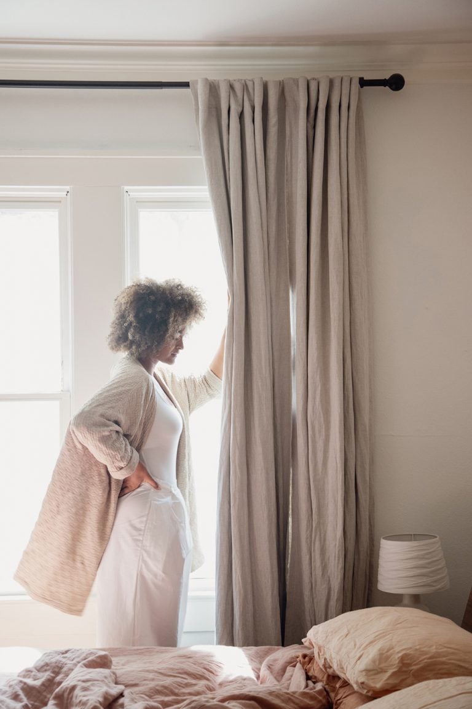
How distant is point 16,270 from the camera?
280 centimetres

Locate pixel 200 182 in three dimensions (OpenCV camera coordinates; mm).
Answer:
(-148, -718, 2719)

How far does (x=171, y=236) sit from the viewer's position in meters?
2.83

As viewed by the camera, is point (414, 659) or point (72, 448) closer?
point (414, 659)

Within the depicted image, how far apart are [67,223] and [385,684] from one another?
7.02 ft

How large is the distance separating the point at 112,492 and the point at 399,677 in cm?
117

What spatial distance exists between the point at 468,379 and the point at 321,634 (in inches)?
55.7

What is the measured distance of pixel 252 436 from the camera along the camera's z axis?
2504mm

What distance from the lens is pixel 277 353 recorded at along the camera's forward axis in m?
2.57

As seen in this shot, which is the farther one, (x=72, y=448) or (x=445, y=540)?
(x=445, y=540)

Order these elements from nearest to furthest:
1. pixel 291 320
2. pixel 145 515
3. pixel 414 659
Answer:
pixel 414 659 → pixel 145 515 → pixel 291 320

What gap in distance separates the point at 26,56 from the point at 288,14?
3.54 feet

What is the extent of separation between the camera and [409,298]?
8.95 feet

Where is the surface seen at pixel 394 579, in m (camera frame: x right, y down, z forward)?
(0.55, 0.78, 2.26)

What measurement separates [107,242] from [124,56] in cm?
76

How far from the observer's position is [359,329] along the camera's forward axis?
2576 mm

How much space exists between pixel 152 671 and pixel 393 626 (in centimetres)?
60

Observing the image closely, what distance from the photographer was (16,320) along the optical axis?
2787 millimetres

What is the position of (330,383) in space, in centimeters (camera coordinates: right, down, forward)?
(37, 11, 252)

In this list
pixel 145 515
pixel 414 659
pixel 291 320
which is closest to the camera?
pixel 414 659

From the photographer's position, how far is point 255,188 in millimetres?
2543

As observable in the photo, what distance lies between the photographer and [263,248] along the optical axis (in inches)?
99.7

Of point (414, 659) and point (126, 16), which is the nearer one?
point (414, 659)
